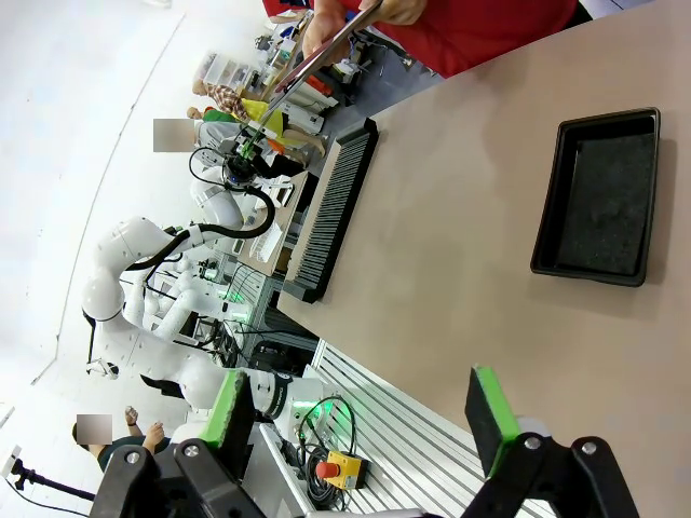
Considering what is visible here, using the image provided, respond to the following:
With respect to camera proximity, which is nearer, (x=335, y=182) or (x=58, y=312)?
(x=335, y=182)

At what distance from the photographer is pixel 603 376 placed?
30.4cm

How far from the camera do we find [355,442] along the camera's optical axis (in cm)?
86.5

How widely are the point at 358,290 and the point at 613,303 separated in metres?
0.52

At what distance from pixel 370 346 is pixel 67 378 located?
507.5 centimetres

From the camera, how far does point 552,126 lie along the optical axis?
45.3 centimetres

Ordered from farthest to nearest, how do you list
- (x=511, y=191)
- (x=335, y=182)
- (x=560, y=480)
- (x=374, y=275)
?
(x=335, y=182), (x=374, y=275), (x=511, y=191), (x=560, y=480)

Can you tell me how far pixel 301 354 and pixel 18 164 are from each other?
175.03 inches

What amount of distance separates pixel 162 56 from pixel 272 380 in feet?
16.12

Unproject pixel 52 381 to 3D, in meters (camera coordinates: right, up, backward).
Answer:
(-3.673, -1.419, -3.694)

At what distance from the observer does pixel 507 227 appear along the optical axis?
484mm

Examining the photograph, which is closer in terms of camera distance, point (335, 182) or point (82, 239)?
point (335, 182)

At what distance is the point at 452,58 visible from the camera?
2.225ft

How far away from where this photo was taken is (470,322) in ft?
1.62

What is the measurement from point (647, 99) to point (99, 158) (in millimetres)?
5238

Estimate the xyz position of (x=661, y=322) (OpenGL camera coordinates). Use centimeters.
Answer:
(28.3, -4.9, -26.5)

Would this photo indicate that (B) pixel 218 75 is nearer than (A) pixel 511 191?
No

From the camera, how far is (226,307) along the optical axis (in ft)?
7.26

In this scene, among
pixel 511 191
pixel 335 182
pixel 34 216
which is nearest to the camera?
pixel 511 191

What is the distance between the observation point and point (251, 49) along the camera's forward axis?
462.6 cm

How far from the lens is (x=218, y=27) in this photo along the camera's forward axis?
4372 millimetres

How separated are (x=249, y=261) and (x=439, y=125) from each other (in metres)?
1.91

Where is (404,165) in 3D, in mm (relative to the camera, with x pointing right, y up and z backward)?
(119, 212, -782)
